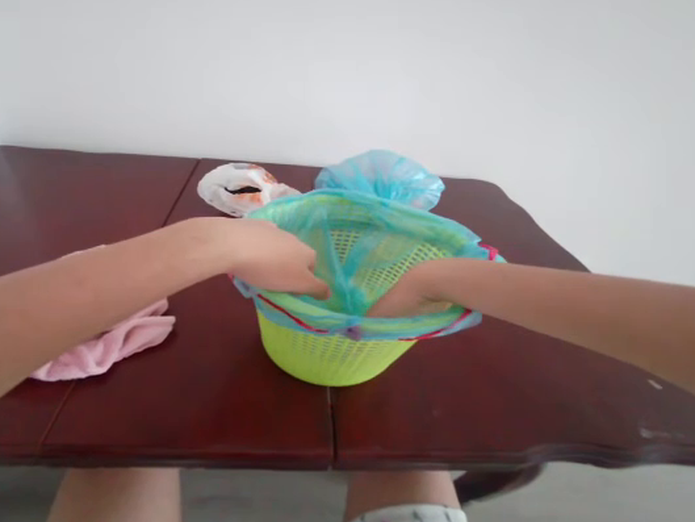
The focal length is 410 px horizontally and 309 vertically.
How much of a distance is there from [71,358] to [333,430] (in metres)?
0.309

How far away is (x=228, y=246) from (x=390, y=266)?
0.313 meters

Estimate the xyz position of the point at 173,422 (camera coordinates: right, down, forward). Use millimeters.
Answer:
(-185, 222, 453)

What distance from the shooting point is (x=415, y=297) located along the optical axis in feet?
1.268

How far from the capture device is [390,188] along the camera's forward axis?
2.350ft

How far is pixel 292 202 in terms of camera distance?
0.485 metres

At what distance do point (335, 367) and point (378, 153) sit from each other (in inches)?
20.46

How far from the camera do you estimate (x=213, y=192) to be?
73.1cm

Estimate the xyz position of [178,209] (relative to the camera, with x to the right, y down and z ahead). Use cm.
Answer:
(-34.6, -13.8, 79.4)

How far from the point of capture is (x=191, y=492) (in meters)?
0.888

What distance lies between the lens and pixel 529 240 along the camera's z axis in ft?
3.229

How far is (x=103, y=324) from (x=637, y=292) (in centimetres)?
34.1

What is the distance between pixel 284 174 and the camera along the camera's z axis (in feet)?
3.579

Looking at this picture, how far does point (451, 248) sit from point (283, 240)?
21.5 centimetres

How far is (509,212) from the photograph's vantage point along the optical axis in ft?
3.483

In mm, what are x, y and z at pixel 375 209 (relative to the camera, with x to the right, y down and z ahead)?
(34, -88, 518)

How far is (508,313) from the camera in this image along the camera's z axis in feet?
1.147

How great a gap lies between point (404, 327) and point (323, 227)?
0.209 metres
